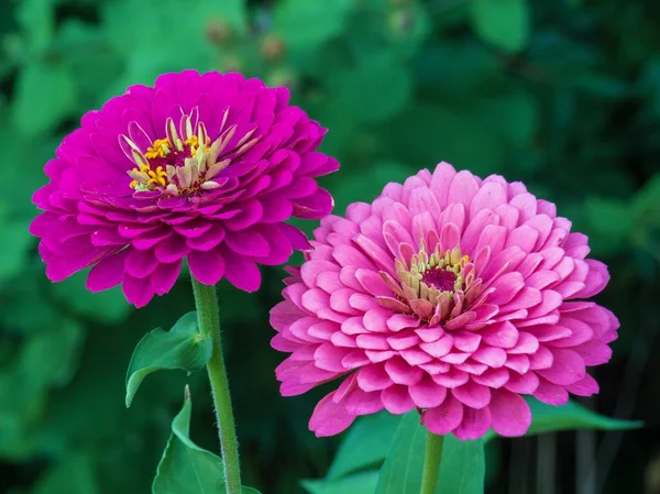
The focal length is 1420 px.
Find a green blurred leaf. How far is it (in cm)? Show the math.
Location: (572, 418)
Edges: (531, 415), (642, 425)
Size in the image = √((642 - 531)² + (425 - 415)²) = 111 px
Physical size ≈ 3.6 cm
Distance from the camera = focal length × physical size / size in the image = 1420 × 3.6 / 111 = 46.1 cm
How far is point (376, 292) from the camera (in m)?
0.359
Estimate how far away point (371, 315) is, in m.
0.345
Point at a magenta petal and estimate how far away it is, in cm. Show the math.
Location: (509, 414)
Edges: (497, 390), (520, 435)
Size in the image = √((520 - 497)² + (435 - 390)²) = 51 px
Physical size ≈ 1.2 cm
Distance from the camera = focal length × physical size / size in the image = 1420 × 1.2 / 51 = 33.4 cm
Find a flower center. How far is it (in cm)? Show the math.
Location: (182, 155)
Edges: (133, 162), (255, 143)
Size in the image = √((255 - 133)² + (162 - 143)²) = 123 px
Physical size ≈ 3.3 cm
Distance from the camera = focal length × physical size / size in the image = 1420 × 3.3 / 123 = 38.1 cm
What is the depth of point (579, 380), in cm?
33.3
